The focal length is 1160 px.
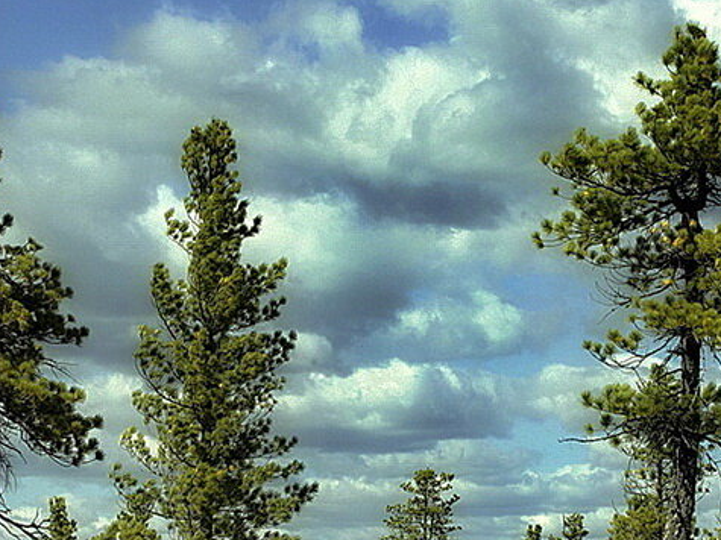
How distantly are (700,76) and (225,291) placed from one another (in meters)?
11.4

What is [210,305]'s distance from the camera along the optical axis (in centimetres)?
2624

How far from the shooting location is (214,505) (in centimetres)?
2504

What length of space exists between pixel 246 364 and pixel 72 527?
17192 millimetres

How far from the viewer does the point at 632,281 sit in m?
19.8

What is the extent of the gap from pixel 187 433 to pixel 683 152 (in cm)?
1251

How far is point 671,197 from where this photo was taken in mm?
19989

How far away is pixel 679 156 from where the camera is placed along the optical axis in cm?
1950

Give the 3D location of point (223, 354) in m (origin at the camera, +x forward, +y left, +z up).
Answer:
(26.09, 3.06, -1.92)

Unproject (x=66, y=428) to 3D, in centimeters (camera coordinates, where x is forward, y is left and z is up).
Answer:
(1996, 507, -275)

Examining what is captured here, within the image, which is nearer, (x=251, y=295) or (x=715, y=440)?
(x=715, y=440)

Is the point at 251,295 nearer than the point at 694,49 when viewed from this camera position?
No

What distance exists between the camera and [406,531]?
4688 centimetres

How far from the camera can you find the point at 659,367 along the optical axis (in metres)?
19.2

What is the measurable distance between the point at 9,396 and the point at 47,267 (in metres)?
2.38

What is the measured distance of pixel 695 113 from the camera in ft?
63.0

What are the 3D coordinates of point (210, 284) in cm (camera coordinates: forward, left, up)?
(2635, 339, -35)

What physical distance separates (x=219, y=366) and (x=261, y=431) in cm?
180

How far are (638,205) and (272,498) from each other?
1083cm

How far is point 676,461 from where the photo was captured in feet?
62.2
